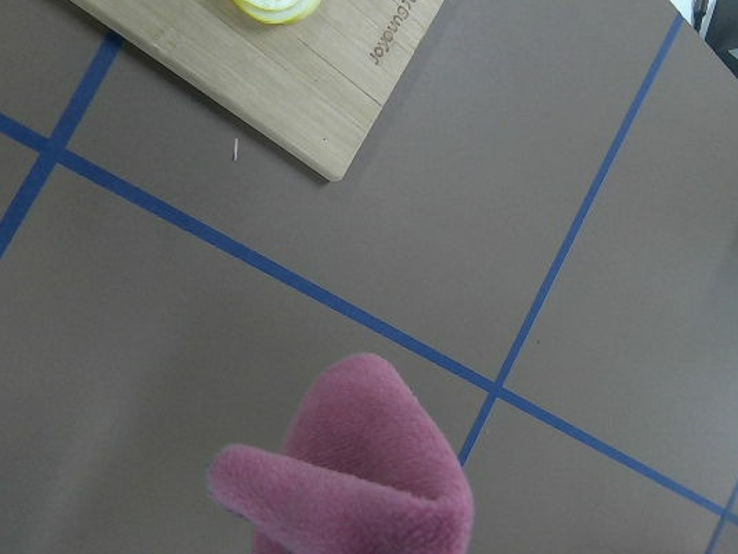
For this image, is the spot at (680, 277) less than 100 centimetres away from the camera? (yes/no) Yes.
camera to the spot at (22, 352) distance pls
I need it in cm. Roughly 39.7 centimetres.
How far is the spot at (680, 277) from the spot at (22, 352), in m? Roughly 0.596 metres.
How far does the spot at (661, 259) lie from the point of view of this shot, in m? Roughly 0.643 metres.
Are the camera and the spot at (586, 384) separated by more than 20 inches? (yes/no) Yes.
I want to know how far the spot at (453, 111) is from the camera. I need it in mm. Roughly 514 millimetres.
